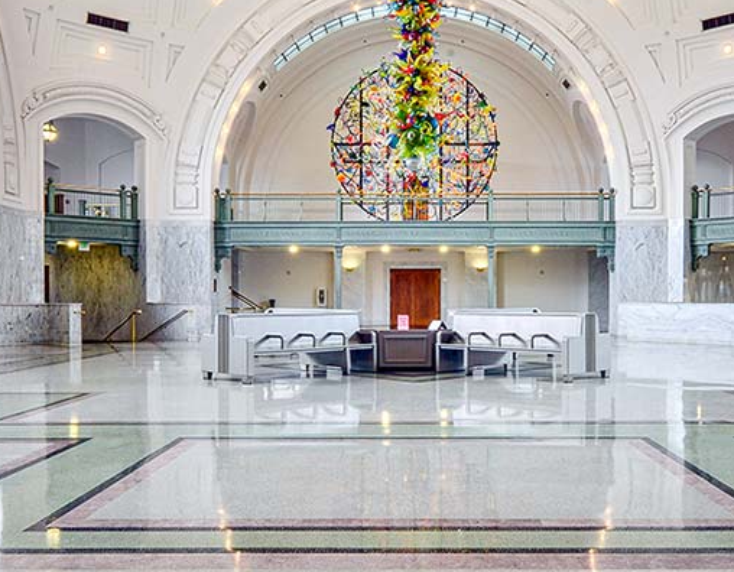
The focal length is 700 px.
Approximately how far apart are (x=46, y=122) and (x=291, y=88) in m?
8.84

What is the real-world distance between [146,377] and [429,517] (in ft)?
26.6

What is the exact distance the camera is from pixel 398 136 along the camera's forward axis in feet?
30.1

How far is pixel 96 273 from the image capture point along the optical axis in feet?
76.6

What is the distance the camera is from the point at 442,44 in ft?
86.3

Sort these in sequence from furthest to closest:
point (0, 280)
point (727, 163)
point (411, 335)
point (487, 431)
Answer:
point (727, 163) → point (0, 280) → point (411, 335) → point (487, 431)

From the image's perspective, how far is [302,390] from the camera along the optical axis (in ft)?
29.5

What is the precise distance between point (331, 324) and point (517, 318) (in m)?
3.21

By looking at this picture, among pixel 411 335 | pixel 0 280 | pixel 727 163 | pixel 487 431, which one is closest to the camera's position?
pixel 487 431

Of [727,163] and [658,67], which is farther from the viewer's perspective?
[727,163]

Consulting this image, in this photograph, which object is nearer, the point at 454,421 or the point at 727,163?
the point at 454,421

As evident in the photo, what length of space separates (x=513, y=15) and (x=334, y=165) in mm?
7881

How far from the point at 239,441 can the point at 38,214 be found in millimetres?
17091

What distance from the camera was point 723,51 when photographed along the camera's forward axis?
19831 millimetres

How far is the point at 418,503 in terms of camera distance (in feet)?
12.3

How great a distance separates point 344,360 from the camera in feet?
37.2

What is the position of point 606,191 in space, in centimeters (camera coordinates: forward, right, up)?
(2242, 774, 305)

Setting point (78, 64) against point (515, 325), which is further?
point (78, 64)

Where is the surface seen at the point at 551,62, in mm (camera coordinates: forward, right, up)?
(22871, 6007, 7235)

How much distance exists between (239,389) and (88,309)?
15704mm

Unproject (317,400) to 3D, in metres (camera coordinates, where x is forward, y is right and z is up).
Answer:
(7.98, -0.56, -1.31)

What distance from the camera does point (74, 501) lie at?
154 inches

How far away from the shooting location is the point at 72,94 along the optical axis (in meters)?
20.7
